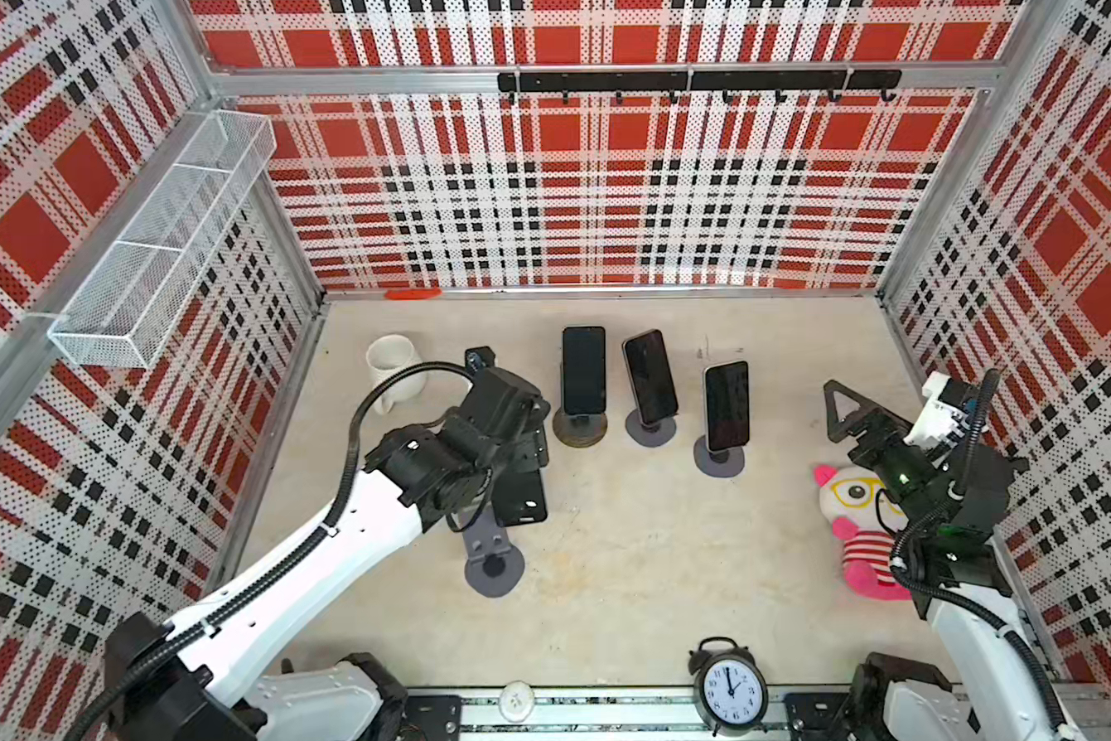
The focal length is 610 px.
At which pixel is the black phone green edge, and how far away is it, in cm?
(585, 349), 94.8 cm
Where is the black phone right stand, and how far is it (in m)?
(726, 424), 0.922 m
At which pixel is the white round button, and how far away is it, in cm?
(516, 700), 76.2 cm
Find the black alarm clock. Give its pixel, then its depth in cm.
(733, 693), 75.0 cm
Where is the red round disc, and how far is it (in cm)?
(395, 293), 123.6 cm
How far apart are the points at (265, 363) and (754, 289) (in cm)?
97.7
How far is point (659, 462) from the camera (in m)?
1.00
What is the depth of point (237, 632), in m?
0.42
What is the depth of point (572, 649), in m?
0.82
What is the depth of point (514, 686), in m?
0.77
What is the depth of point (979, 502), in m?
0.57
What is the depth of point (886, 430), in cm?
68.6
